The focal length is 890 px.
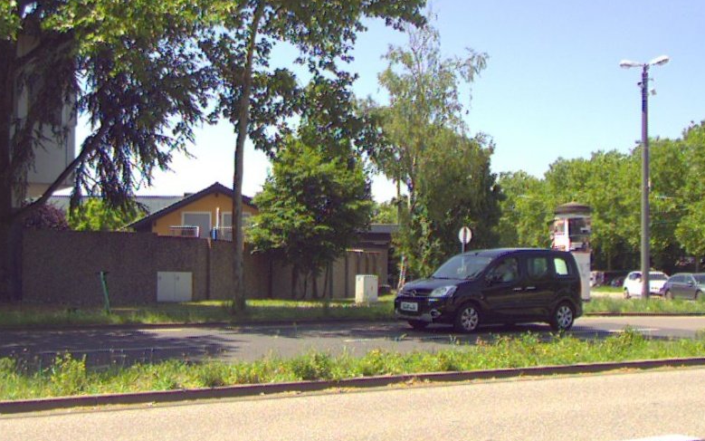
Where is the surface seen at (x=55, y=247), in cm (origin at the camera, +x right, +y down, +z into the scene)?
(-981, 85, 2830)

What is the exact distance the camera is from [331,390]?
966 cm

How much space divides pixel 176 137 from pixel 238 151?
4.13 meters

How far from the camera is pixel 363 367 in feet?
35.4

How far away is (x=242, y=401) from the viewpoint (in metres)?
8.77

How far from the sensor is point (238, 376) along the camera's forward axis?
9.75 metres

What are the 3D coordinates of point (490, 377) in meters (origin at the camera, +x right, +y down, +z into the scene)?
(1.62, 1.84, 11.35)

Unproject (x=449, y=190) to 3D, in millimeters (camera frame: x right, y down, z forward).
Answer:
(4520, -1370, 45428)

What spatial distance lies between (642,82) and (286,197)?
18766 millimetres

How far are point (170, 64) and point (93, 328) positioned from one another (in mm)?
6780

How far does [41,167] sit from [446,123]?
20.8 m

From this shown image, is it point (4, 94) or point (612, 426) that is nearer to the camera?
point (612, 426)

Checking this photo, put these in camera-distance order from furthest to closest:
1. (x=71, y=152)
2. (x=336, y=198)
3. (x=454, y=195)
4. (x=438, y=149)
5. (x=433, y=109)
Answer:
(x=454, y=195)
(x=433, y=109)
(x=438, y=149)
(x=336, y=198)
(x=71, y=152)

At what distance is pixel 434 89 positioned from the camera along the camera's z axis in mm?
45285

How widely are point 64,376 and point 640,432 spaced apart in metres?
5.38

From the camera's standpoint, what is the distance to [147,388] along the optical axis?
8.94 metres

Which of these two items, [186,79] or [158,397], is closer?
[158,397]

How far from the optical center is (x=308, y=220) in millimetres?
34403

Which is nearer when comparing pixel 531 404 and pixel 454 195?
pixel 531 404

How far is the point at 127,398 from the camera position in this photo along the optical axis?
28.3 feet

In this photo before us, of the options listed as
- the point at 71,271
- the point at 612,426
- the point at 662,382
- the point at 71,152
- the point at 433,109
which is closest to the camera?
the point at 612,426

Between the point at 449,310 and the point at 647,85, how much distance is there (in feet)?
92.7

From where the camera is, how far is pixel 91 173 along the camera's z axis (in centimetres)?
2488
